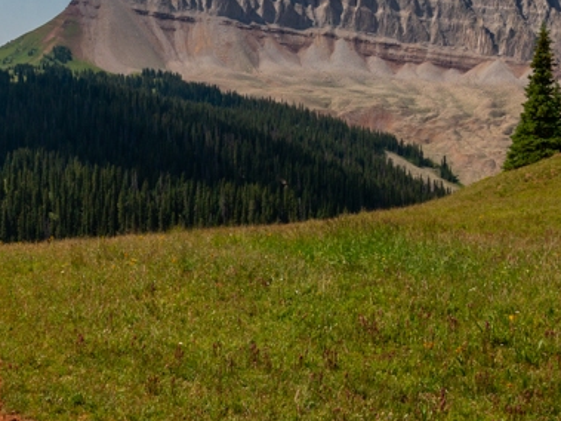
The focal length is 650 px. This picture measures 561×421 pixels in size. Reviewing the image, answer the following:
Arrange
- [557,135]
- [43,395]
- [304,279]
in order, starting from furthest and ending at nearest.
[557,135], [304,279], [43,395]

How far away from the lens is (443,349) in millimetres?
14602

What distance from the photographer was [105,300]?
655 inches

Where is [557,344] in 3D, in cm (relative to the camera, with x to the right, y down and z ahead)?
(543, 269, 1475)

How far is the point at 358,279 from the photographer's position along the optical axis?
18564 millimetres

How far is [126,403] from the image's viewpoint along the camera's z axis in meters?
11.9

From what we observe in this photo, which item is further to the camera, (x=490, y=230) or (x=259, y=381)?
(x=490, y=230)

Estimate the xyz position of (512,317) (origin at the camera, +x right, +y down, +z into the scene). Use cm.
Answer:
(493, 233, 1578)

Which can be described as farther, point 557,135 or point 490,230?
point 557,135

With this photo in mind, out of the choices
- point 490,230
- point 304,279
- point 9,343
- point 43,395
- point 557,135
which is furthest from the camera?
point 557,135

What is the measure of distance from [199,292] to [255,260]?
3.06 meters

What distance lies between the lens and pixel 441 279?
1847 cm

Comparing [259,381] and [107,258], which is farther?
[107,258]

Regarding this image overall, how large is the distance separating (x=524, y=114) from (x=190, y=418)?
66393 millimetres

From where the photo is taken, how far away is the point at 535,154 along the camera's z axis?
68026mm

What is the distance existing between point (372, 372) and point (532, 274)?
7370mm

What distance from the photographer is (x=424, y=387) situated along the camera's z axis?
1313cm

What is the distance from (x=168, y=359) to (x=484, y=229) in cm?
2234

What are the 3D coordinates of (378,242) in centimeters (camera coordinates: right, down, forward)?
(305, 103, 2311)

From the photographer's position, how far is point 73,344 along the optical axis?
14.2m

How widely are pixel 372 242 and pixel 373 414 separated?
37.2 ft

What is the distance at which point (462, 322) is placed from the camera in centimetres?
1576

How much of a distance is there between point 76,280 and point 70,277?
53cm
